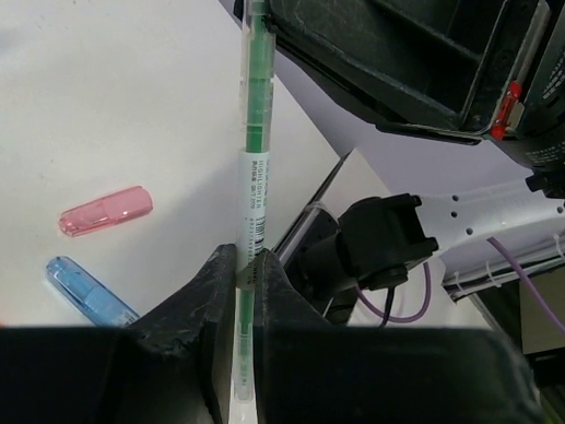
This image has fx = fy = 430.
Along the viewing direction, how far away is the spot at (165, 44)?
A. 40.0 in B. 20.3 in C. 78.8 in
B
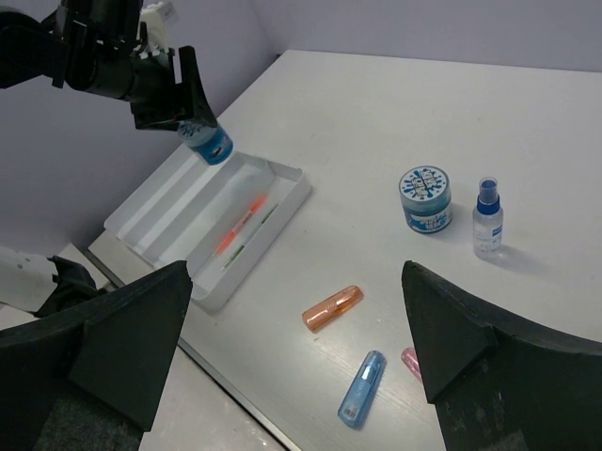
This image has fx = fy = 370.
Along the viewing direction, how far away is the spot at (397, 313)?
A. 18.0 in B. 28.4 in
A
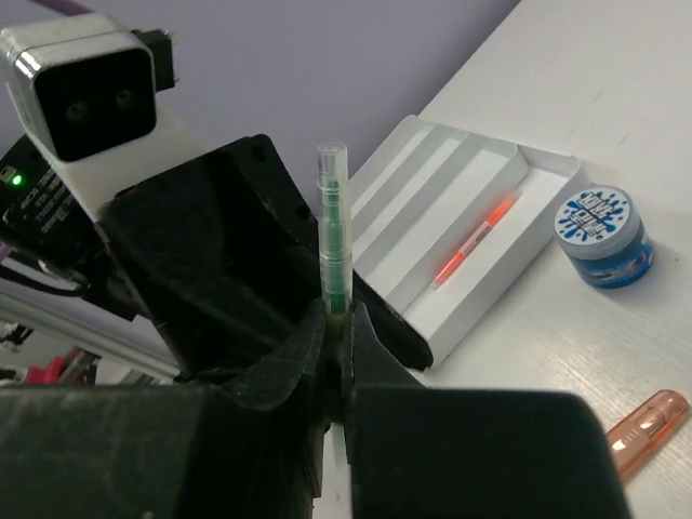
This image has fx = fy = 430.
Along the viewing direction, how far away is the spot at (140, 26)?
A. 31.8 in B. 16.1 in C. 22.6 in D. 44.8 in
C
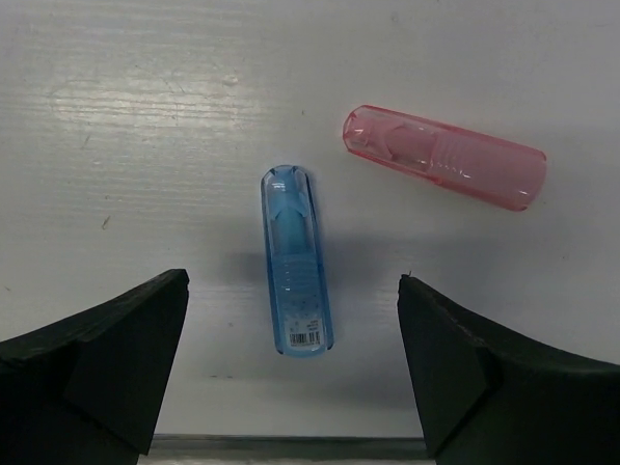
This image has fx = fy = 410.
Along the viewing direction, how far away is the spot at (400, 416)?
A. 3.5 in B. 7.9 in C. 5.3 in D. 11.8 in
B
